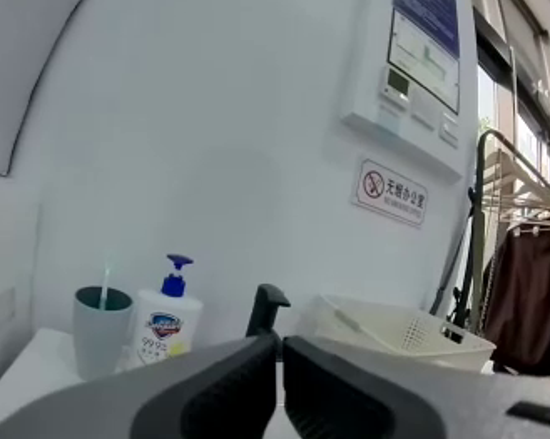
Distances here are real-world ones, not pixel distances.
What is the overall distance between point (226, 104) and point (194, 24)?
0.19m

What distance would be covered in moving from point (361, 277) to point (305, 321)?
6.84 inches

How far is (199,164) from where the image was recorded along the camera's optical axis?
1.468 ft

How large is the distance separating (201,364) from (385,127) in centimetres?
59.6

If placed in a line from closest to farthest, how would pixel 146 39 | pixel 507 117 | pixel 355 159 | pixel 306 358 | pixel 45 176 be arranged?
pixel 306 358
pixel 45 176
pixel 146 39
pixel 355 159
pixel 507 117

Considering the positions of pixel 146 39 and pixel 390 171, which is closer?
pixel 146 39

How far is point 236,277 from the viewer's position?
0.48 m

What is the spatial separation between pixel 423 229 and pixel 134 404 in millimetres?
752

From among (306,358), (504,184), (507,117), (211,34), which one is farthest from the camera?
(507,117)

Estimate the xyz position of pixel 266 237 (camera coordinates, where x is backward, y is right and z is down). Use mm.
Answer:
(-498, -17, 37)

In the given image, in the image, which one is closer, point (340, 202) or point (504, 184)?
point (340, 202)

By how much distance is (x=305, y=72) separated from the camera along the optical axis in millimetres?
510

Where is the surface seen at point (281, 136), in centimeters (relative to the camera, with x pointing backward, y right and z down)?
(-50.0, 1.3, -17.2)

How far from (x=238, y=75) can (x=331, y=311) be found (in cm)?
50.6

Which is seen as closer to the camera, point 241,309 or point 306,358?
point 306,358

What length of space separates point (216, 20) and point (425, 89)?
0.56 meters

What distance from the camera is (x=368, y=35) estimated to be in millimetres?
518

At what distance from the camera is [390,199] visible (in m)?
0.60

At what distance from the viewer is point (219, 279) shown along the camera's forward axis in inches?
18.45

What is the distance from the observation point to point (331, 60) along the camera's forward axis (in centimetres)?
53.2

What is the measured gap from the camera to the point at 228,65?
1.487 feet

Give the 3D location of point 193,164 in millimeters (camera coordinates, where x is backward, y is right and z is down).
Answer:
(-443, -150, -101)

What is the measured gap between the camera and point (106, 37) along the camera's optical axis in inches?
14.39
